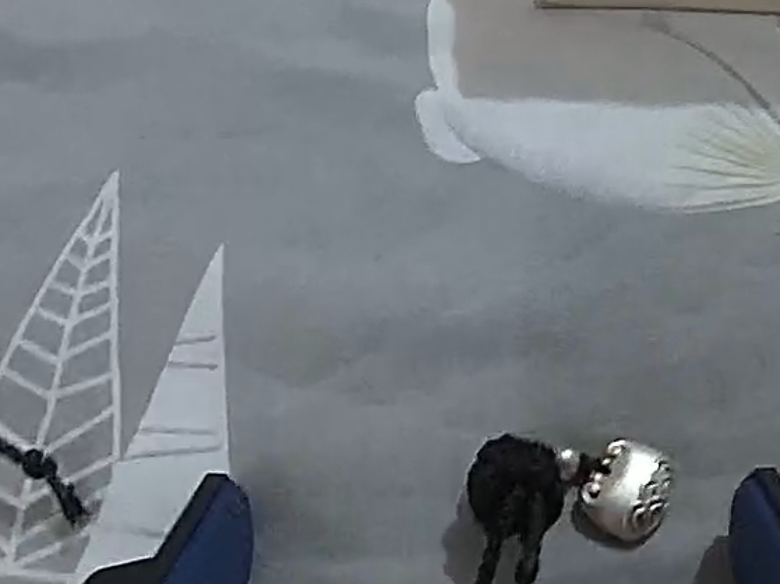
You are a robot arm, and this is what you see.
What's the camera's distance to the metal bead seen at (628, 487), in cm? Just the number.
12.5
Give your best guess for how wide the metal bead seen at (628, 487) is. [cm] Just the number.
1.3
